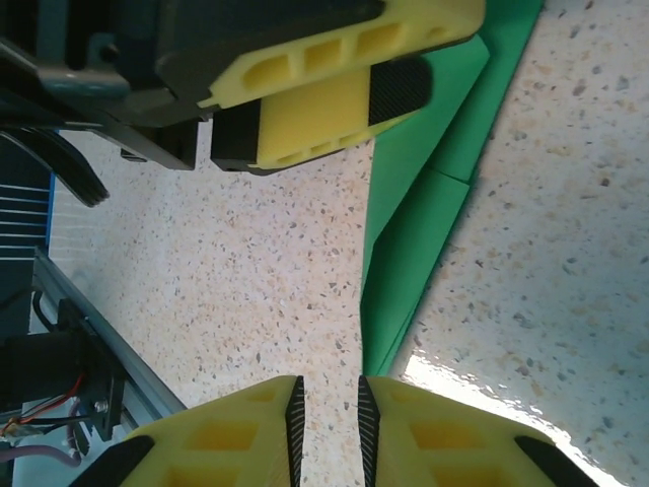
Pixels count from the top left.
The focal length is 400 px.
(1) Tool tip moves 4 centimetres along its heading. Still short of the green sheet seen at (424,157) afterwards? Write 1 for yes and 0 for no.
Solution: 1
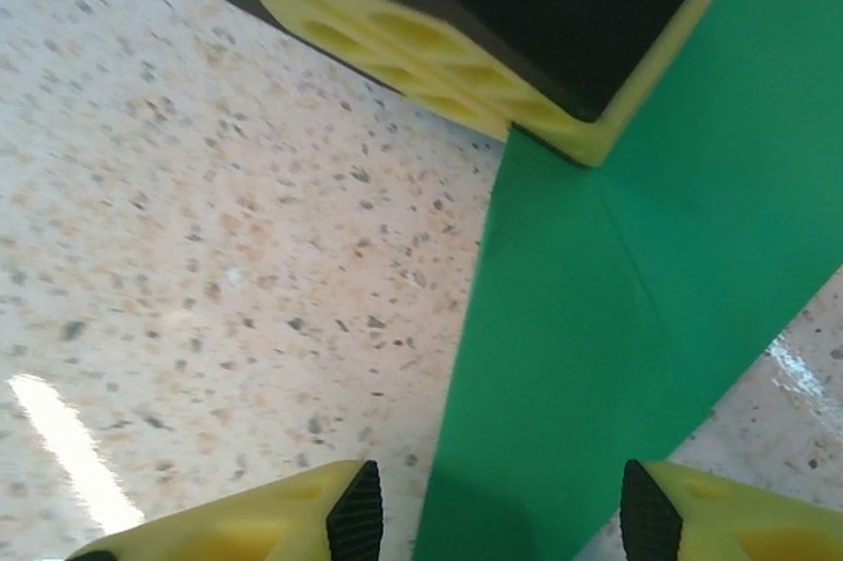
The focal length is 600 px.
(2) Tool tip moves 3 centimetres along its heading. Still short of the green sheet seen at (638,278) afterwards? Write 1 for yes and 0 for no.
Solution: 1
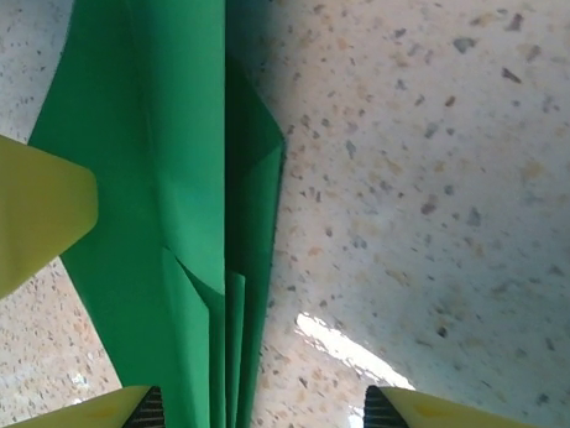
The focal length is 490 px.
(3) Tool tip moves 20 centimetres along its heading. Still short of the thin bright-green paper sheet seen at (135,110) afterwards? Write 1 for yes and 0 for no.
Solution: 0
